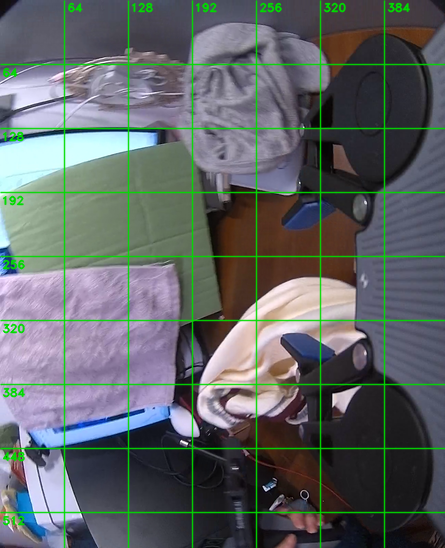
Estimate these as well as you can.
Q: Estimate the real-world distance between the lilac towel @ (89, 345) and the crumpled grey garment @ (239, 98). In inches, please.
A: Roughly 15.3 inches.
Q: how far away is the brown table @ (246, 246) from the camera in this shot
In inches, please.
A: Roughly 15.1 inches.
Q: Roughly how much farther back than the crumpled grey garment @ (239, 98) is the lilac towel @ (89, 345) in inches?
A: Roughly 5.3 inches.
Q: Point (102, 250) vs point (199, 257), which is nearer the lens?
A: Point (102, 250).
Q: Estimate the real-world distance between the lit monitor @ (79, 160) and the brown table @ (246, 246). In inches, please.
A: Roughly 10.8 inches.
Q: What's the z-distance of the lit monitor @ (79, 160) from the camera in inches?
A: Roughly 10.6 inches.
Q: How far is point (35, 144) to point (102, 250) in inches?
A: Roughly 7.3 inches.
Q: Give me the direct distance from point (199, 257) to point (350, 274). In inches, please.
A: Roughly 9.1 inches.
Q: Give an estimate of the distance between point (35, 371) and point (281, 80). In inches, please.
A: Roughly 20.8 inches.
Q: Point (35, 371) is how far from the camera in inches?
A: Roughly 12.3 inches.
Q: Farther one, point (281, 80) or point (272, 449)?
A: Point (272, 449).
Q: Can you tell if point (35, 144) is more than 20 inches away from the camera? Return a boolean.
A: False
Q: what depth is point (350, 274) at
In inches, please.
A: Roughly 10.0 inches.
